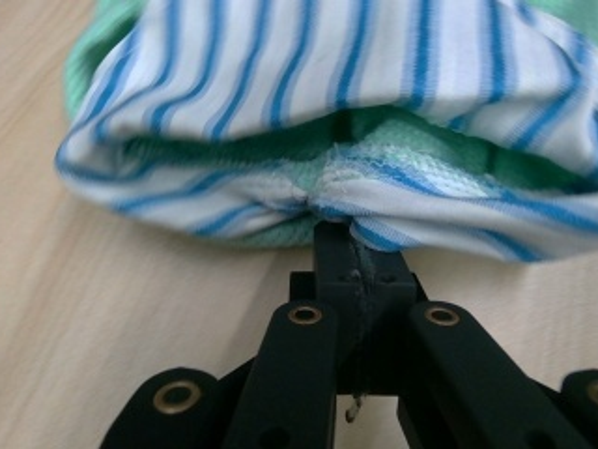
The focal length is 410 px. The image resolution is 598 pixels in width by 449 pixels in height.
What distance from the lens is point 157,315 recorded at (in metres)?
0.11

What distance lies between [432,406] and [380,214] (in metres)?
0.04

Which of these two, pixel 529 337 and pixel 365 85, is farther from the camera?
pixel 529 337

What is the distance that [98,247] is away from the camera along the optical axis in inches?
4.66

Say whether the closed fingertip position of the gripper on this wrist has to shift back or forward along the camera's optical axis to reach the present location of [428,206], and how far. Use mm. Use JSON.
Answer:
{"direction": "back", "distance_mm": 34}

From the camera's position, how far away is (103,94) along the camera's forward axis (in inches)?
3.90

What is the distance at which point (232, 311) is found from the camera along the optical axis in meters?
0.11

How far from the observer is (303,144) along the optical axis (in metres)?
0.09

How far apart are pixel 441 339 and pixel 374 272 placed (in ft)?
0.06

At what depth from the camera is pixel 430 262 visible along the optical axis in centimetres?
11.4

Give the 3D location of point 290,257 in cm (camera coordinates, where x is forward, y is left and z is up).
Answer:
(10.6, 0.2, -0.9)

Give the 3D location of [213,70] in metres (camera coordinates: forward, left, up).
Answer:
(0.095, 0.020, 0.036)

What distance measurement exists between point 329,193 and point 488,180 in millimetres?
34

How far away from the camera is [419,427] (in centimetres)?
6.7

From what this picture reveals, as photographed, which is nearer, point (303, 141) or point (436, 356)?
point (436, 356)

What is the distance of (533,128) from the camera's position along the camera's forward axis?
0.08 meters

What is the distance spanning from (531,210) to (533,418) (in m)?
0.04

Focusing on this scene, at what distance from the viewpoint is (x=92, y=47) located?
5.22 inches

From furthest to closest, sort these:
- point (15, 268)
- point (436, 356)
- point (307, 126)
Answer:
point (15, 268) → point (307, 126) → point (436, 356)

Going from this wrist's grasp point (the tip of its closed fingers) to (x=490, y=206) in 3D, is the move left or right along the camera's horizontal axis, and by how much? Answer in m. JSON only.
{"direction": "right", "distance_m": 0.023}

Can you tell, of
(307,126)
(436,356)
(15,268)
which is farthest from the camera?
(15,268)

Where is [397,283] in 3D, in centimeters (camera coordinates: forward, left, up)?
(7.5, -1.8, -1.1)

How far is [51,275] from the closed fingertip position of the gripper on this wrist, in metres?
0.08

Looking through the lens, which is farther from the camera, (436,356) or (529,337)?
(529,337)

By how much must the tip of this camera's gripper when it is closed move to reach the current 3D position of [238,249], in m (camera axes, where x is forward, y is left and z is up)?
(0.004, 0.031, 0.000)

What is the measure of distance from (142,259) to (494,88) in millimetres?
98

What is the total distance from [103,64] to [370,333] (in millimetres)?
93
